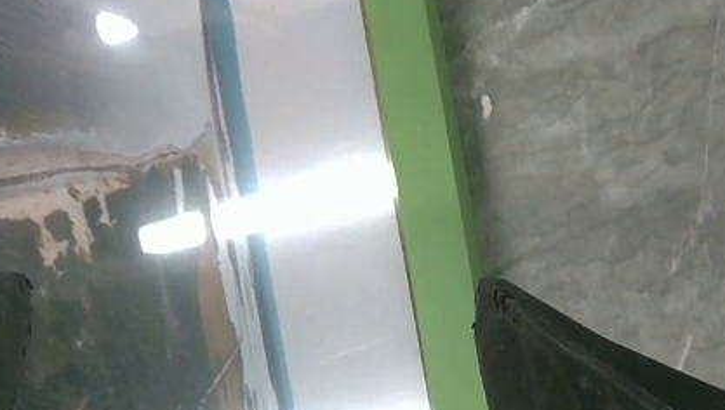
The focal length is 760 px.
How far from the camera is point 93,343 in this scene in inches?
12.85

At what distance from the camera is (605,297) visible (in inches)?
10.34

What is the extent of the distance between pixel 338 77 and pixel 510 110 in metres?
0.062

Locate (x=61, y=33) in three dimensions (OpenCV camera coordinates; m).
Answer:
(-0.132, -0.075, 0.317)

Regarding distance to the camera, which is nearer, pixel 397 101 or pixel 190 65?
pixel 397 101

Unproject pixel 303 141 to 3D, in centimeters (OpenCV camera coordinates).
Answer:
(-2.3, -2.4, 28.3)

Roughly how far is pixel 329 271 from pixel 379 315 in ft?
0.081

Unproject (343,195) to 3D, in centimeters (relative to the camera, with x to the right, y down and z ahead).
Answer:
(-0.8, -0.4, 27.9)

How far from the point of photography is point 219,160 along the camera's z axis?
11.64 inches

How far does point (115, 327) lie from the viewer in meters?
0.321

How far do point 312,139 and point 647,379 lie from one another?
0.198 meters

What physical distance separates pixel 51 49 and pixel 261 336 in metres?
0.157

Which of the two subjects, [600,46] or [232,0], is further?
[232,0]

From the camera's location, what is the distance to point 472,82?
10.68 inches

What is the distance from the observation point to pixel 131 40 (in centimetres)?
30.5

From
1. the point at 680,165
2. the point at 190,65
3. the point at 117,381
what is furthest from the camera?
the point at 117,381

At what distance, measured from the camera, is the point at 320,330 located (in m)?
0.287

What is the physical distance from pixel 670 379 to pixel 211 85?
23.0 centimetres

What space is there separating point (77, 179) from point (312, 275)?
0.118 meters

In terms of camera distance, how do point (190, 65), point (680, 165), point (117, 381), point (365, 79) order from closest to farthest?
point (680, 165) < point (365, 79) < point (190, 65) < point (117, 381)

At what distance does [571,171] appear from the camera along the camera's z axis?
26.3cm

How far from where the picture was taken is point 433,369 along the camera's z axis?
26.6 cm

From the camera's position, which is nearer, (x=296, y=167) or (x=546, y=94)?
(x=546, y=94)
